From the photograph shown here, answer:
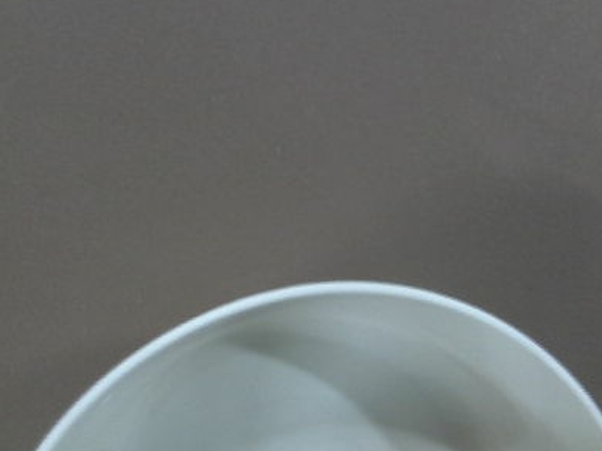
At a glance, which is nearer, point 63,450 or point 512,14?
point 63,450

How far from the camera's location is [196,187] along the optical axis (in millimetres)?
164

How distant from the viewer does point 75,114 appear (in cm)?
16.0

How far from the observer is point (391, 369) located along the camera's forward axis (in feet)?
0.54

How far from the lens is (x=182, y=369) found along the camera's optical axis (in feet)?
0.52

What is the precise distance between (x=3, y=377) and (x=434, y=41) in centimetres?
12.4

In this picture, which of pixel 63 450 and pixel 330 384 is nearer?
pixel 63 450

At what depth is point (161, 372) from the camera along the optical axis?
15.7 cm

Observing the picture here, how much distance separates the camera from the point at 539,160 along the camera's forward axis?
177 mm

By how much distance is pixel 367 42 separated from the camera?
0.559 ft

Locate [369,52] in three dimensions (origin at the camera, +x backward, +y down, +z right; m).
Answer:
(-0.170, -0.041, 0.016)

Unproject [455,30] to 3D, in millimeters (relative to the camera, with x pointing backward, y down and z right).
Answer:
(-174, -47, 37)

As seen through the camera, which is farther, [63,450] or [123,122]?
[123,122]

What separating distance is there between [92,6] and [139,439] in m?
0.10

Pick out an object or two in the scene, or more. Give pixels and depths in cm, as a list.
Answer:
- bowl (322, 294): 13.9 cm

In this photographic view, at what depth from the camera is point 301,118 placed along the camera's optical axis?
168 mm

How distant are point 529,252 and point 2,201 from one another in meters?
0.12

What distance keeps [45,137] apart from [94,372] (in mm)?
52
